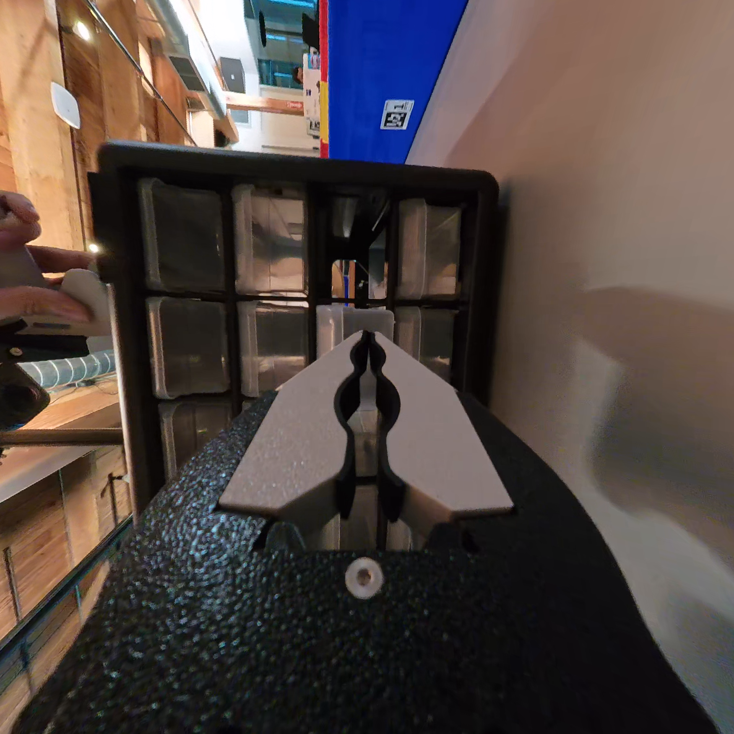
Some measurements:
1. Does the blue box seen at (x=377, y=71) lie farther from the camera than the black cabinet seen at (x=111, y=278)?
Yes.
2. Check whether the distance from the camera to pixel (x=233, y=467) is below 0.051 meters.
No.
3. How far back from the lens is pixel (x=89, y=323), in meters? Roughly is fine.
0.22 meters or so.
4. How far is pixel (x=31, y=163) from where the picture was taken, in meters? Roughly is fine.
I'd say 2.55 meters.
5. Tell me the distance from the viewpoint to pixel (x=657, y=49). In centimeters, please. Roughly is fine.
The camera is 10 centimeters from pixel (x=657, y=49).
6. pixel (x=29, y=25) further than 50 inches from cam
Yes.
